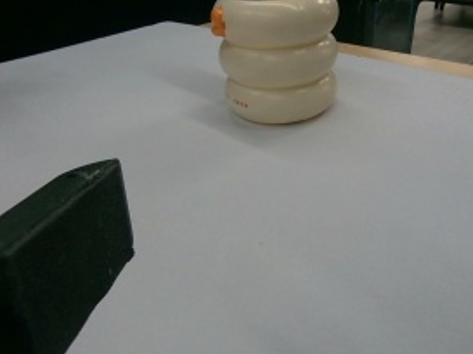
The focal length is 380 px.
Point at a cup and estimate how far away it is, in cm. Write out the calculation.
Position in the image: (278, 45)
Endpoints: (220, 52), (336, 52)
Apparent span = 336 - 220 = 116 px
Physical span ~ 9.5 cm
Depth = focal length * physical span / apparent span = 380 * 9.5 / 116 = 31.1 cm
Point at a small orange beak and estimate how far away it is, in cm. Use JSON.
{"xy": [217, 14], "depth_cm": 28.9}
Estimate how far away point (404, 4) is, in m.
1.760
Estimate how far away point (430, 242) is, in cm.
20.4
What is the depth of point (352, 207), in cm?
23.2
